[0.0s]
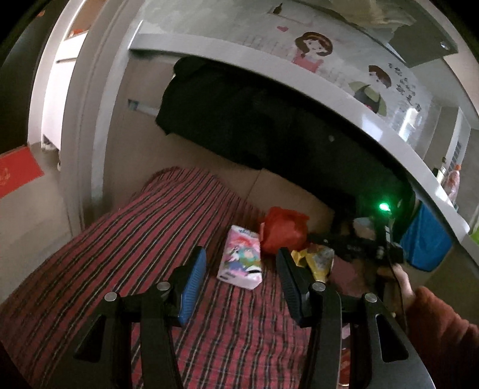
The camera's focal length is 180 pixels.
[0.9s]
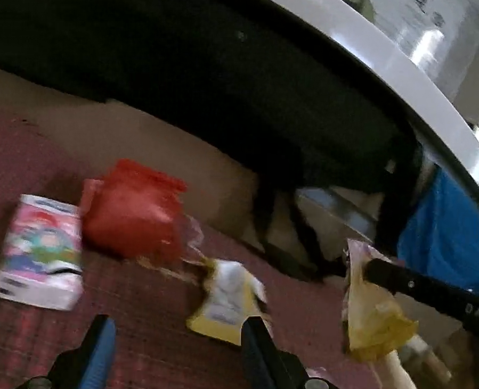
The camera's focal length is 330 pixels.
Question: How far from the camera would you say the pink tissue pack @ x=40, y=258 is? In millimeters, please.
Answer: About 176 millimetres.

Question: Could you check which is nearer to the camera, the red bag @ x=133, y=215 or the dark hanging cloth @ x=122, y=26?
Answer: The red bag.

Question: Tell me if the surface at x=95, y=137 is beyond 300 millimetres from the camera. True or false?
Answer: True.

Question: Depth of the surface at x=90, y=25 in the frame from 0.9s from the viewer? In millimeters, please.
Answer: About 297 millimetres.

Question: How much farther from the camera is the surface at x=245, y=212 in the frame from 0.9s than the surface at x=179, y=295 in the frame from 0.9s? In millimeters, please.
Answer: About 161 millimetres.

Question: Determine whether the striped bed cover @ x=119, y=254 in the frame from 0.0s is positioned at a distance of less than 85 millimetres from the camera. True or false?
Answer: False.

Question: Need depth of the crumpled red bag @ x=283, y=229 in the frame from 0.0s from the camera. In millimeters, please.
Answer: About 298 millimetres.

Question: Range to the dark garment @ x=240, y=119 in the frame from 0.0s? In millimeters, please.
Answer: About 346 millimetres.

